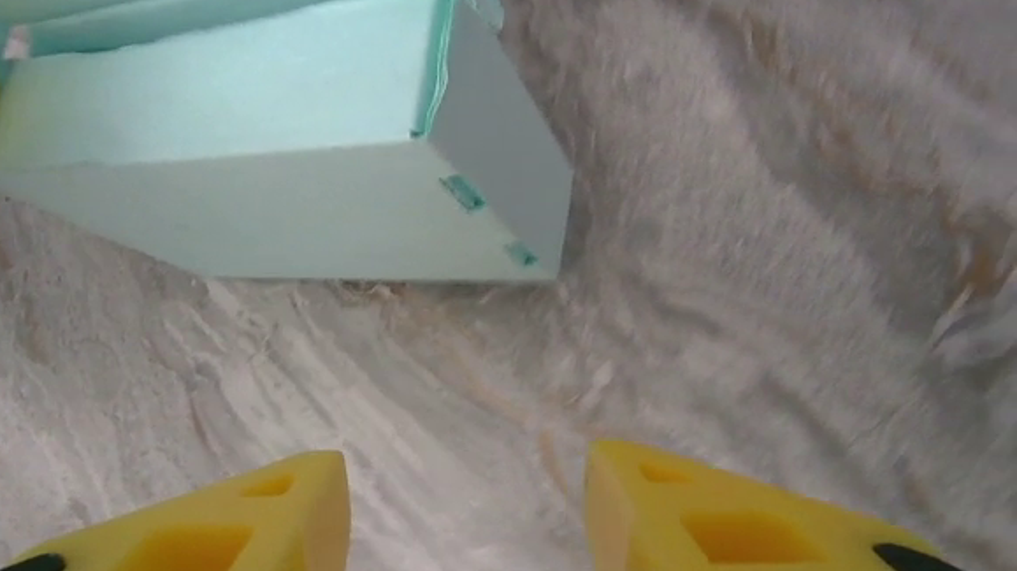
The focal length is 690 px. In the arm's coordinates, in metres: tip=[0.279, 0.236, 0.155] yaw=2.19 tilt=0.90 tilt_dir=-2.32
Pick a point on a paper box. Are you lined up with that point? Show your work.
Paper box: at (266, 85)
Spot straight below the gripper: (573, 505)
Gap right in the picture ≈ -0.051 m
Gap up in the picture ≈ 0.088 m
Picture right, in the arm's axes = (cos(yaw), sin(yaw)) = (cos(2.19), sin(2.19)) = (-0.580, 0.814)
Picture up, in the arm's axes = (-sin(yaw), cos(yaw)) = (-0.814, -0.580)
Move = gap right · picture right + gap up · picture up = -0.051 · (-0.580, 0.814) + 0.088 · (-0.814, -0.580) = (-0.042, -0.093) m
New position = tip + move = (0.279, 0.236) + (-0.042, -0.093) = (0.237, 0.143) m
Length of the move = √((-0.042)² + (-0.093)²) = 0.102 m
Lined up (within 0.02 m)? 0.102 ≥ 0.02, so no
